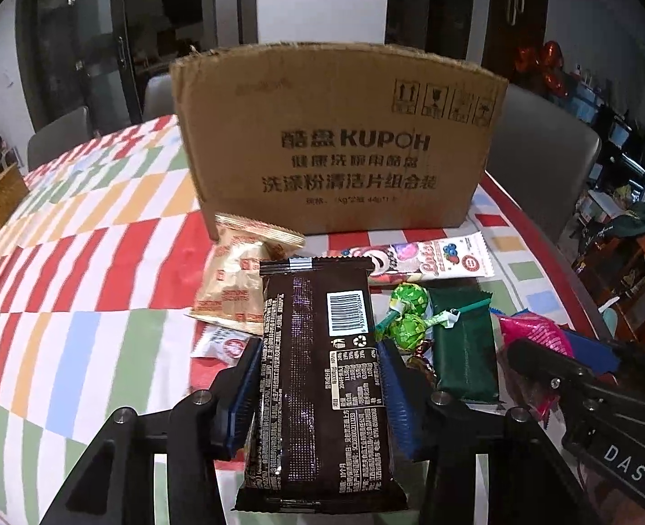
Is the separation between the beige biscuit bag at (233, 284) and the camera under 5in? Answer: No
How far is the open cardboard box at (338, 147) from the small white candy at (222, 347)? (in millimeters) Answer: About 145mm
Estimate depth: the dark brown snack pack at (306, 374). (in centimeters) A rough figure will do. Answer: About 10cm
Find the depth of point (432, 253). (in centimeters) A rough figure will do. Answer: About 19cm
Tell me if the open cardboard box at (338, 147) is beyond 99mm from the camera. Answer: Yes
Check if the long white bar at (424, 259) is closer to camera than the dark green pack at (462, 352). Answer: No
